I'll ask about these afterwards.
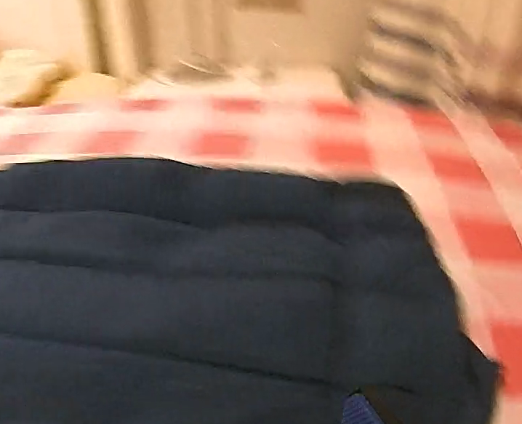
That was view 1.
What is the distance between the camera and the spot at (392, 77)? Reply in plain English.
Roughly 841 millimetres from the viewpoint.
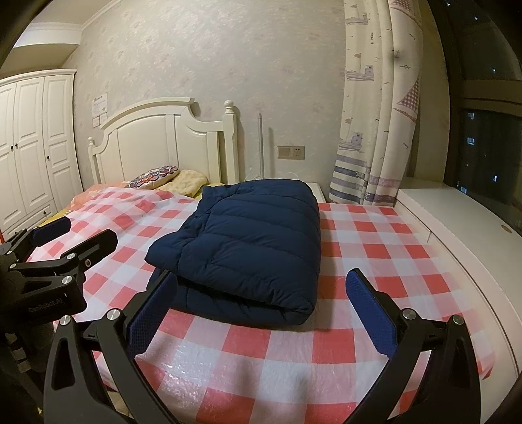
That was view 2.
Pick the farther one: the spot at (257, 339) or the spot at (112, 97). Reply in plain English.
The spot at (112, 97) is further away.
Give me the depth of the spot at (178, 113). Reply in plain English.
Depth: 1153 millimetres.
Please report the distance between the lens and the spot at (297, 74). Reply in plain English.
982 millimetres.
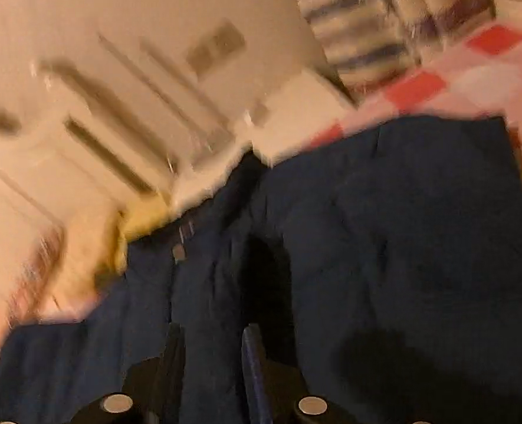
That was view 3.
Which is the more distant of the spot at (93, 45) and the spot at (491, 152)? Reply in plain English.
The spot at (93, 45) is further.
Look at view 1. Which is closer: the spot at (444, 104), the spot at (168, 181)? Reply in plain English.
I'd say the spot at (168, 181).
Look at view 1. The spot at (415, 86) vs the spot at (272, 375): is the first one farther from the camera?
yes
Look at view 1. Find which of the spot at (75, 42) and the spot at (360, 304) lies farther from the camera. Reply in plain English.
the spot at (75, 42)
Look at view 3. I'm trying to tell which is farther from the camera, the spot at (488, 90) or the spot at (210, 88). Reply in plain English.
The farther one is the spot at (210, 88).
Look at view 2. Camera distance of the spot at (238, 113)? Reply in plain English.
Somewhere near 1156 millimetres.
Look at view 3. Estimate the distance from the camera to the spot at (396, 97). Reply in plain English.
The camera is 324 millimetres from the spot at (396, 97).
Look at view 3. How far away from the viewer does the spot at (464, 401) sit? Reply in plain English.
106 millimetres.
